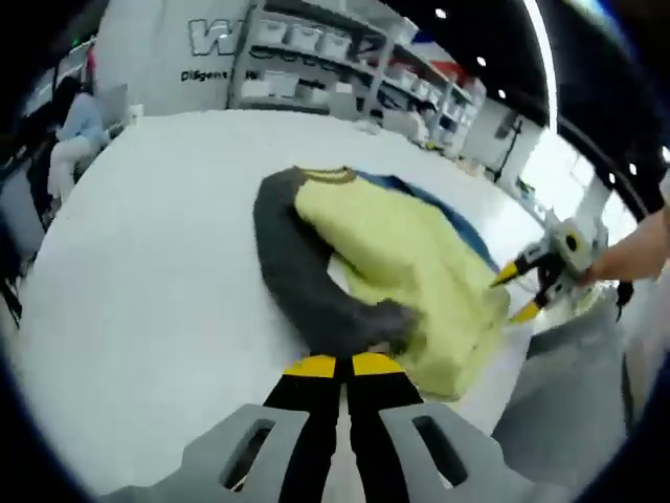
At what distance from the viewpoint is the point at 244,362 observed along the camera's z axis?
0.141 metres

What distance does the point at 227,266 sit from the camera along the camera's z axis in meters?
0.200

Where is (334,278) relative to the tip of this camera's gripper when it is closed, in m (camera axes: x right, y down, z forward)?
(-0.003, -0.022, 0.106)

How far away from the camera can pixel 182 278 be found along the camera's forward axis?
0.170 m

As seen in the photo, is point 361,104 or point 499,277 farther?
point 361,104

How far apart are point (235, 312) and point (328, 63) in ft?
10.183

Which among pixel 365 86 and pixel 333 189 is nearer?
pixel 333 189

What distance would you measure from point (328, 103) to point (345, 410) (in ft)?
8.433

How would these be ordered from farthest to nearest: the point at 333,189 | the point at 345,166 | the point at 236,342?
the point at 345,166
the point at 333,189
the point at 236,342

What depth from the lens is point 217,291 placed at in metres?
0.176

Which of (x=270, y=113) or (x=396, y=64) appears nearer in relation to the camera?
(x=270, y=113)

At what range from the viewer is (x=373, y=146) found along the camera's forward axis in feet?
2.537

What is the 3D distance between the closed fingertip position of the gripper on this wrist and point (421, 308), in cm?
9.5

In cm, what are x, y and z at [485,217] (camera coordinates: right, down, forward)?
(48.0, -10.8, 61.2)

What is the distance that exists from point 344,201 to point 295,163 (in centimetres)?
16.9

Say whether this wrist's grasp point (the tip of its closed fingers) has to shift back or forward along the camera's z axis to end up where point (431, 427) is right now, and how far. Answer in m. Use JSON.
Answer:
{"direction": "back", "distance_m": 0.076}

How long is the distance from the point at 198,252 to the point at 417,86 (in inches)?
135.93

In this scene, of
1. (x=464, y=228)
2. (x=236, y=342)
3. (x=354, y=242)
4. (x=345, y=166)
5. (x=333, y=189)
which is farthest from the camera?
(x=345, y=166)

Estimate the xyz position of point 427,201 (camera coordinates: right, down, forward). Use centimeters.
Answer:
(18.9, -10.4, 44.1)

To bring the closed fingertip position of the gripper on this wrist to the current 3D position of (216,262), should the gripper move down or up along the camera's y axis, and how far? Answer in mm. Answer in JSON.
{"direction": "up", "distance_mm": 38}

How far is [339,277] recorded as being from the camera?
0.234m

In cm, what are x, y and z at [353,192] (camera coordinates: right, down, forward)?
(2.4, -10.0, 37.5)

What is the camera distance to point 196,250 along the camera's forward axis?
0.198 m

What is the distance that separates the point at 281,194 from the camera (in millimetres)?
290

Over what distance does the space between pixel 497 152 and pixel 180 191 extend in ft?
19.393

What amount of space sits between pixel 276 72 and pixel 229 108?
0.659 meters

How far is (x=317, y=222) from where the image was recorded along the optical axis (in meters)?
0.249
